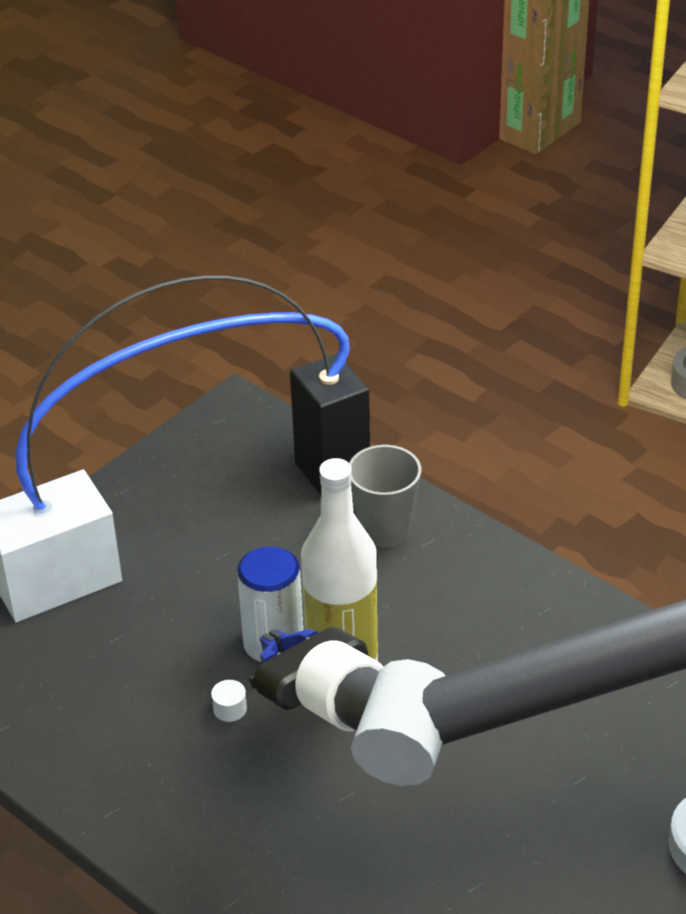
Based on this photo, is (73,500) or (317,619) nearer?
(317,619)

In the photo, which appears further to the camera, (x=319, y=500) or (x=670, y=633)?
(x=319, y=500)

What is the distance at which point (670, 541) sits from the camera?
10.389ft

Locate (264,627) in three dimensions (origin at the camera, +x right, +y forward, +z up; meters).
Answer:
(-0.083, 1.990, -0.182)

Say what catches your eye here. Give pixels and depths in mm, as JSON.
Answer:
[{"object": "bottle", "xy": [339, 564], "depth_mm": 1862}, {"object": "cap", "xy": [229, 701], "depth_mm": 1962}]

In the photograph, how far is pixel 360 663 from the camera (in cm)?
170.2

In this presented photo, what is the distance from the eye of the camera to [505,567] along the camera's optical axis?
2.134 meters

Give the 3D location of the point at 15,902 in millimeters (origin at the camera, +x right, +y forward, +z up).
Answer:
(-465, 2661, -634)

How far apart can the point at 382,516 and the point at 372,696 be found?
0.492 m

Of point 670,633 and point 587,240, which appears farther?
point 587,240

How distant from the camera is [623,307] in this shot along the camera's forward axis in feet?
11.962

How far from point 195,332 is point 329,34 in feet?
7.173

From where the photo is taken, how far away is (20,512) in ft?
6.756

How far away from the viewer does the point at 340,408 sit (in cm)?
214.0

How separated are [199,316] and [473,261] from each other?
0.567 metres

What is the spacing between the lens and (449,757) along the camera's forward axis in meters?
1.933

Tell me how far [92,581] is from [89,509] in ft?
0.311

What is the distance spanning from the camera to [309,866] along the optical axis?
1.837 m
